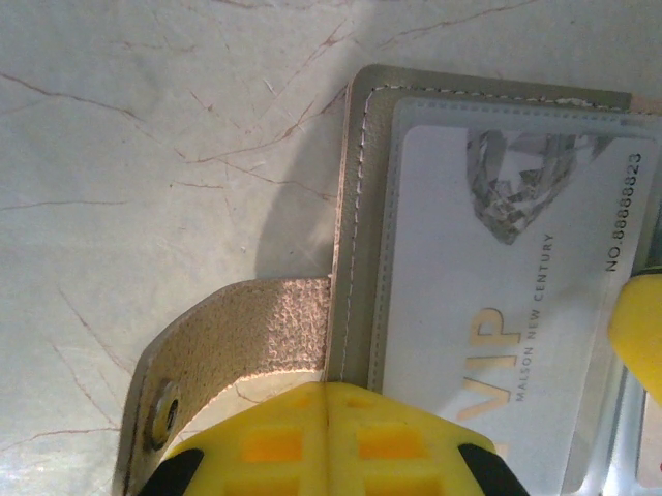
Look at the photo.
Q1. Find the depth of the surface at 659,193. Round it. Write numbers in words.
A1. eight centimetres

Q2. Estimate how far from the lens the surface at 100,189 is. Round it. Write numbers in words.
A2. eight centimetres

Q3. depth from camera for the surface at 359,265
Round it. Write numbers in words.
A3. eight centimetres

Q4. I want to know how far the surface at 183,310 is from the camera. Round it. Write numbers in words.
A4. eight centimetres

Q5. How far does the camera sit from the surface at 17,158? Round it. Write numbers in words.
A5. seven centimetres

Q6. is the surface at 153,188 further away than 18 centimetres from cam
A6. no

Q7. What's the camera depth reading for the surface at 101,133? Round it. Write numbers in words.
A7. seven centimetres

